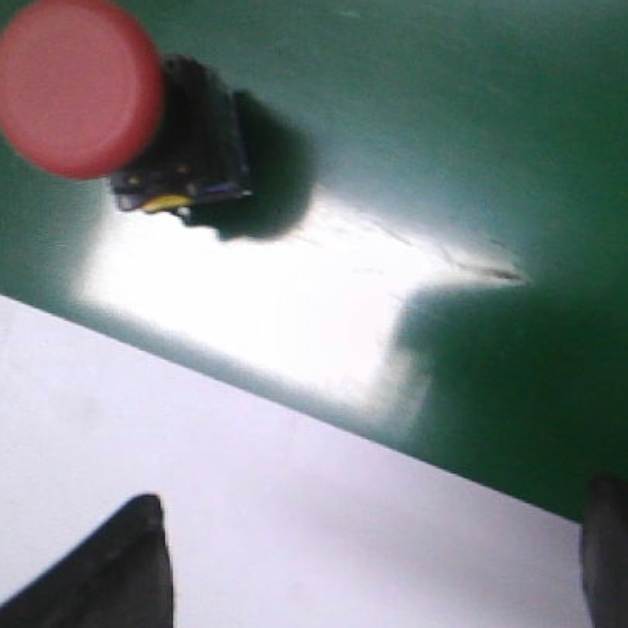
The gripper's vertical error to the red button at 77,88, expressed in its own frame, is 63 millimeters up.
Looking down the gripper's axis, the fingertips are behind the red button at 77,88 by 69 millimeters.
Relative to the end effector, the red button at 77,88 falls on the left.
